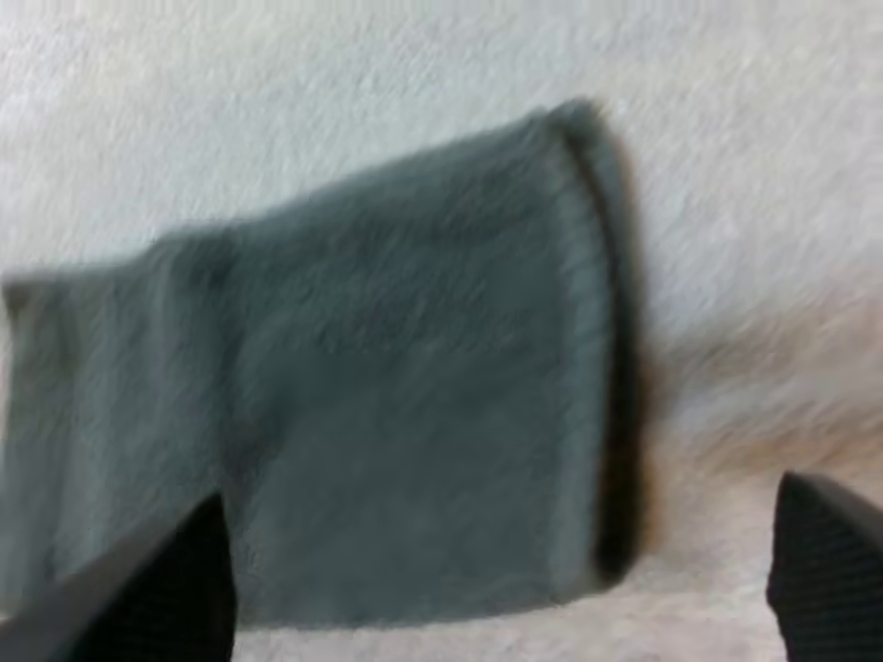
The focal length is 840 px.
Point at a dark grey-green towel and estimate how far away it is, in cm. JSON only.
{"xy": [381, 359], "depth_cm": 29.3}
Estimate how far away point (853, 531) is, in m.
0.088
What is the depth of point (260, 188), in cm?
32.8
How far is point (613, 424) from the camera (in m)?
0.251
